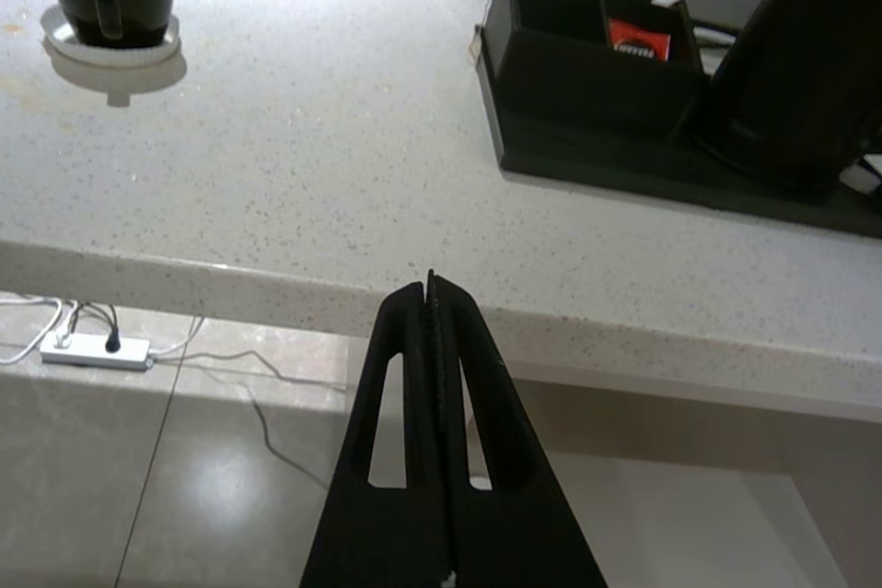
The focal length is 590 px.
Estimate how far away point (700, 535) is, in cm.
74.6
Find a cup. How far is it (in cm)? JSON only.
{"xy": [120, 17], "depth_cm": 41.2}
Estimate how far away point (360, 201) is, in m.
0.370
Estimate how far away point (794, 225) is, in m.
0.462
